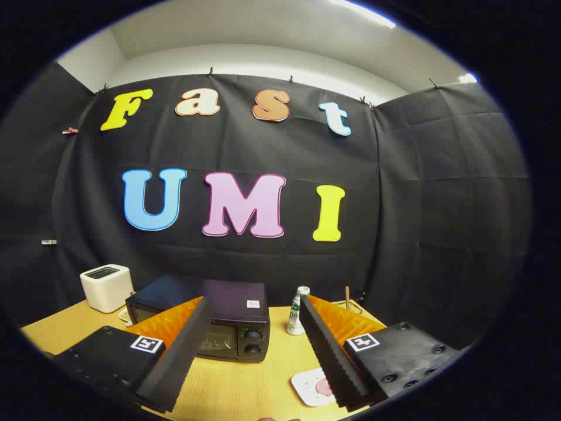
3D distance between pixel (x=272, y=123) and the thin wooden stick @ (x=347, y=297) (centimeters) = 95.7
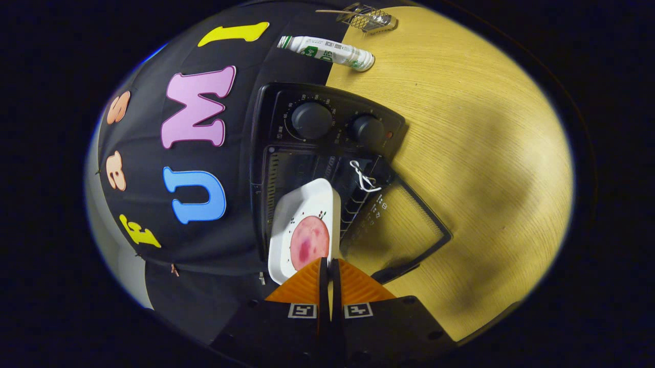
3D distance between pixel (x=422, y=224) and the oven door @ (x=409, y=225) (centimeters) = 2.2
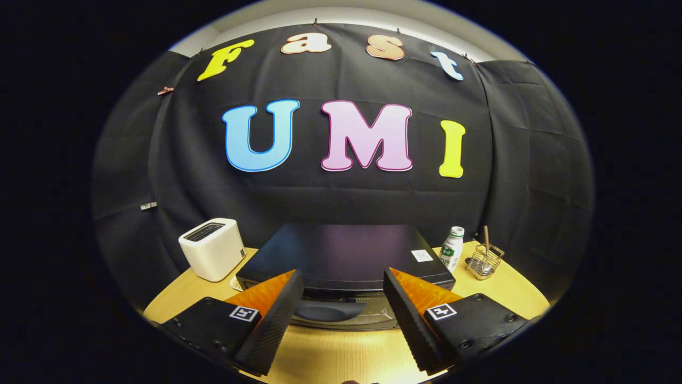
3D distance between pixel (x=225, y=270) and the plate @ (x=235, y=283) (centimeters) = 6.2
